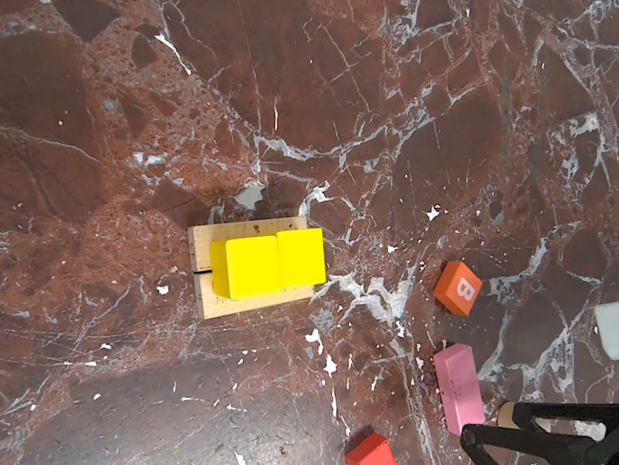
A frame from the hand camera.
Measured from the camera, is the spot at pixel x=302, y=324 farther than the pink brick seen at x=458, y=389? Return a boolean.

false

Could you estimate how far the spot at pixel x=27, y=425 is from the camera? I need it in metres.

around 0.212m

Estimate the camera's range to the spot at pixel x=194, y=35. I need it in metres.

around 0.269m

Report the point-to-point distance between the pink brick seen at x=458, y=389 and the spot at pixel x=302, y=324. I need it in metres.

around 0.141m

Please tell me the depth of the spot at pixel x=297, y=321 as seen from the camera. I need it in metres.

around 0.294m

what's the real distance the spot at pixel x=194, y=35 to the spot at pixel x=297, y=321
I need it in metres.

around 0.183m

